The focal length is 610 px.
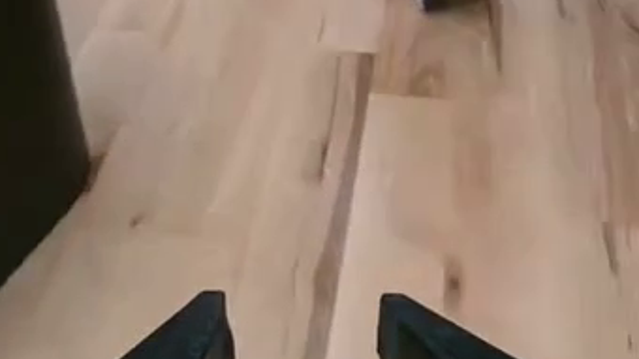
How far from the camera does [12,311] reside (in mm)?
261

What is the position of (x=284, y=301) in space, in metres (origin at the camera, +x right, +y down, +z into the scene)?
(-0.016, 0.055, 0.269)

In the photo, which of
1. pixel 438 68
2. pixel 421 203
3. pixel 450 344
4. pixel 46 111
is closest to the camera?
pixel 450 344

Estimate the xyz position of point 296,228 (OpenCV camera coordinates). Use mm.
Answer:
(-12, 24, 293)

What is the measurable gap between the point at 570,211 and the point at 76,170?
240 millimetres

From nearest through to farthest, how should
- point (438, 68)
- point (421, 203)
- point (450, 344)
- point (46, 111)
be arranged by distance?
point (450, 344), point (46, 111), point (421, 203), point (438, 68)

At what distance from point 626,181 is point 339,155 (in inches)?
5.53

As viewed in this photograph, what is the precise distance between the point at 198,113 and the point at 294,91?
0.182 feet

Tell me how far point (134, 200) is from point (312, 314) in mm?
109

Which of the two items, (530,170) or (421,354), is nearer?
(421,354)

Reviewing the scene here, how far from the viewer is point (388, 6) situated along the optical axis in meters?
0.393

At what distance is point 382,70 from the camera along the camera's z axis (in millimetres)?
358

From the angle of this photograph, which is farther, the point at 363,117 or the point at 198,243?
the point at 363,117

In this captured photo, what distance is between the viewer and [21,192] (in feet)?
0.834

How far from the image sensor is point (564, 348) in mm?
261

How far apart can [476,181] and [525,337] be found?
8.2 cm

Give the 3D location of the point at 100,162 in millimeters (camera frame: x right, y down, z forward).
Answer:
(-117, -9, 315)

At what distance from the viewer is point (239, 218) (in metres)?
0.295

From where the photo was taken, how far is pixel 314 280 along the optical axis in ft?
0.907

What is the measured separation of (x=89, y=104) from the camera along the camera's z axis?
13.39 inches

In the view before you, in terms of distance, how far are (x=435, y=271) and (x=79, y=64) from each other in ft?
0.784

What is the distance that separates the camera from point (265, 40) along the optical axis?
1.224ft
